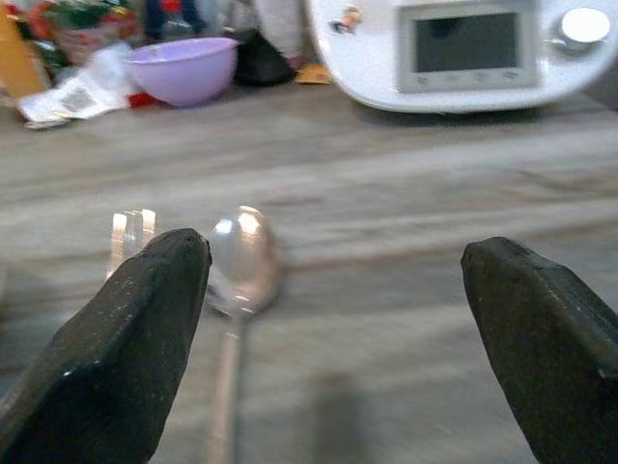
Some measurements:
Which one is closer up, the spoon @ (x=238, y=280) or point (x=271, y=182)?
The spoon @ (x=238, y=280).
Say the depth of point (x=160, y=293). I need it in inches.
Approximately 2.8 inches.
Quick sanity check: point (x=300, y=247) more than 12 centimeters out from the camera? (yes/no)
Yes.
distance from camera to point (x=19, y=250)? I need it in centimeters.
Approximately 26.0 centimeters.
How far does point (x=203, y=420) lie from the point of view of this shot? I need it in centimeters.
Approximately 15.0 centimeters.
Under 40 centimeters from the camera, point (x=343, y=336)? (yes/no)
Yes.
